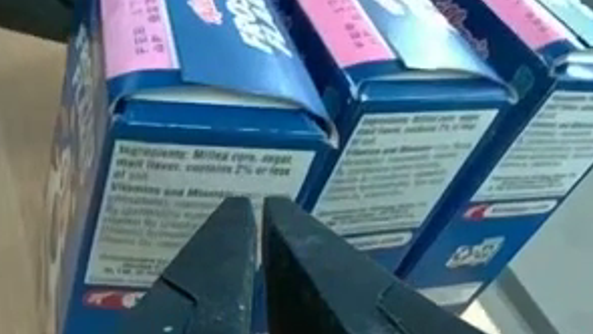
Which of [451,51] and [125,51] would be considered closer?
[125,51]

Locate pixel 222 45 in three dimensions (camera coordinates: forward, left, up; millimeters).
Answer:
(115, 14, 22)

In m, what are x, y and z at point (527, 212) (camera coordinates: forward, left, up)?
(0.212, -0.070, -0.013)

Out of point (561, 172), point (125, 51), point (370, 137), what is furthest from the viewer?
point (561, 172)

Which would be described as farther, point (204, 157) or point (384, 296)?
point (204, 157)

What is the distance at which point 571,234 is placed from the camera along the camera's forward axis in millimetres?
2018

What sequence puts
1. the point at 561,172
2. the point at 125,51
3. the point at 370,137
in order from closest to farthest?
1. the point at 125,51
2. the point at 370,137
3. the point at 561,172

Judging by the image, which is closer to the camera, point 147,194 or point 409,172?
point 147,194

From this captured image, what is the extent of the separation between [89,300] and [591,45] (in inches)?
5.37

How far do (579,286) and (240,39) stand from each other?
193.3 cm

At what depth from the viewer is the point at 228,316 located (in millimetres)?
67

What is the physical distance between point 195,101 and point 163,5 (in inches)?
0.97

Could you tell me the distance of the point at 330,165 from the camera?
14.7cm

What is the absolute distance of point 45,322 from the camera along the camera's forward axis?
0.199 metres

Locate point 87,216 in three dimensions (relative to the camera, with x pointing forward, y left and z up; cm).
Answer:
(11.6, 3.8, -0.9)

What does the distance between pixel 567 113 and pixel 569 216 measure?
204.8 centimetres

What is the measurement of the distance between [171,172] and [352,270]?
4.4 centimetres

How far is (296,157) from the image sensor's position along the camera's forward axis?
11.7cm

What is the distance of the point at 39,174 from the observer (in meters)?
0.243

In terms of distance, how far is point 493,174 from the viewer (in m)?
0.187

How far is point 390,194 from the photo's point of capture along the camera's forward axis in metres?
0.165

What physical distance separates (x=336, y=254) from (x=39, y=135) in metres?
0.205

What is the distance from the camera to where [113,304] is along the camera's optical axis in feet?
0.441
